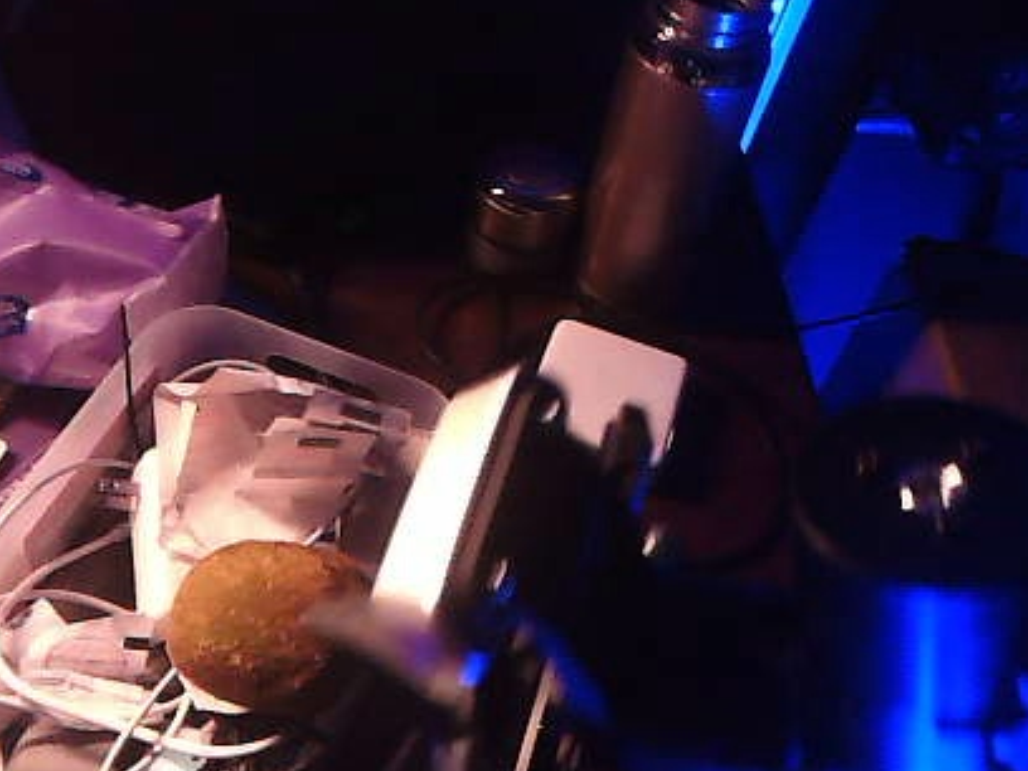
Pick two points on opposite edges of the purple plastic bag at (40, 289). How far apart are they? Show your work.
Actual size: about 9.9 cm
Endpoints: (16, 378), (71, 176)
Size in pixels = sqrt((71 - 16)^2 + (378 - 176)^2) = 209 px
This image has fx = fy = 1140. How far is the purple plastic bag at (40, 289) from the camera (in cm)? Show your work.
Depth = focal length * actual size / size in pixels = 1140 * 9.9 / 209 = 54.0 cm
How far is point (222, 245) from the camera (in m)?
0.585
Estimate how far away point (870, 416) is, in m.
0.286
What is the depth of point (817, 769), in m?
0.300
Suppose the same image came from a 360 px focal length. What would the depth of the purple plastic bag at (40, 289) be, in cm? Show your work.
Depth = focal length * actual size / size in pixels = 360 * 9.9 / 209 = 17.1 cm
